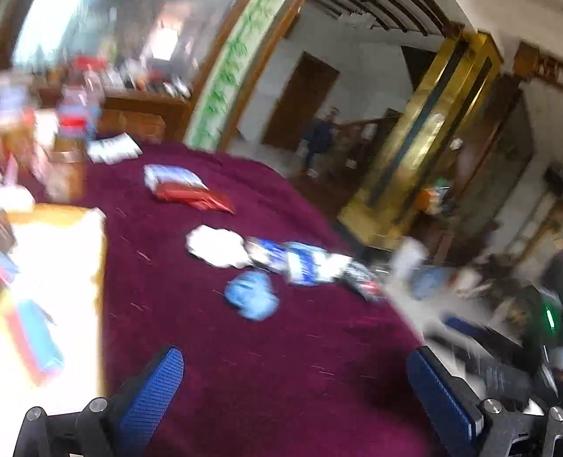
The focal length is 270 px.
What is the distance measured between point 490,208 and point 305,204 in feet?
13.86

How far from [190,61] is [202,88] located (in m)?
0.19

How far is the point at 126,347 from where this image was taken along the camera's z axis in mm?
213

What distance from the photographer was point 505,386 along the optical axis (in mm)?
146

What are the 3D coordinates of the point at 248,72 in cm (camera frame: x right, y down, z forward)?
(-18.6, -85.7, 129.9)

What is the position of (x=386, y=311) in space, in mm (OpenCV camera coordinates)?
(196, 152, 460)

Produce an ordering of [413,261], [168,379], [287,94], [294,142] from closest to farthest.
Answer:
[168,379] → [413,261] → [287,94] → [294,142]

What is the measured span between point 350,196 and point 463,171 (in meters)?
1.44

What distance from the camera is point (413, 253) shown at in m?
2.47

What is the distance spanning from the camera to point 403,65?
393.9cm

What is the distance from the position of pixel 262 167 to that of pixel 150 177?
43.1 cm

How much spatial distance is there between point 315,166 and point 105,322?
146.29 inches

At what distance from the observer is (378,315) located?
1.440 feet

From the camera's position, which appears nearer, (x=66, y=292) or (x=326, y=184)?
(x=66, y=292)

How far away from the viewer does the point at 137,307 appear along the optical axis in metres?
0.26

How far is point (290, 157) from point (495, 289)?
4.04m

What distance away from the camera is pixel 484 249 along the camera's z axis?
11.718 ft

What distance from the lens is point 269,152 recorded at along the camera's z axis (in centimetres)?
462.5

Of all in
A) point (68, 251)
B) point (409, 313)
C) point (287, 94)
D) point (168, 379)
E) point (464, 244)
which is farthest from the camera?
point (287, 94)

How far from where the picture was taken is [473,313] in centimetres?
271.4

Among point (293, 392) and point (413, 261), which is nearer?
point (293, 392)

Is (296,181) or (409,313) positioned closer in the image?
(409,313)

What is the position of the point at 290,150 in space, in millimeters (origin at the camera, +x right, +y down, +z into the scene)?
(162, -1515, 5113)
